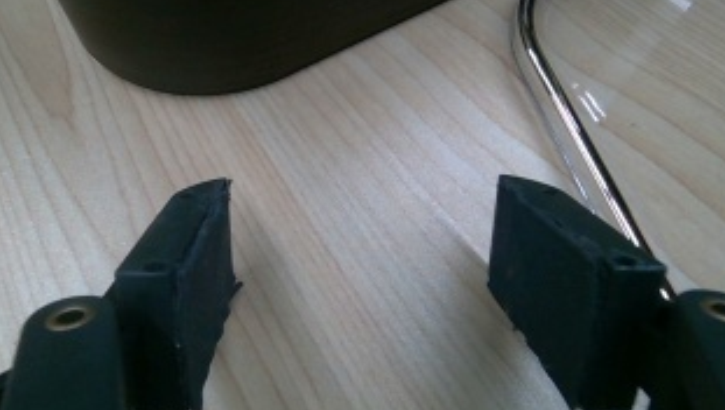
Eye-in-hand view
[INFO] depth of the spot at pixel <131, 92>: 0.128 m
[INFO] the spot at pixel <348, 364> to the spot at pixel <131, 92> dist: 0.089 m
[INFO] measured depth of the spot at pixel <348, 364>: 0.100 m
[INFO] the spot at pixel <3, 117> z distance from camera: 0.122 m
[INFO] the spot at pixel <64, 292> distance to camera: 0.102 m
[INFO] distant one of the spot at pixel <653, 152>, the spot at pixel <446, 390>: the spot at pixel <653, 152>
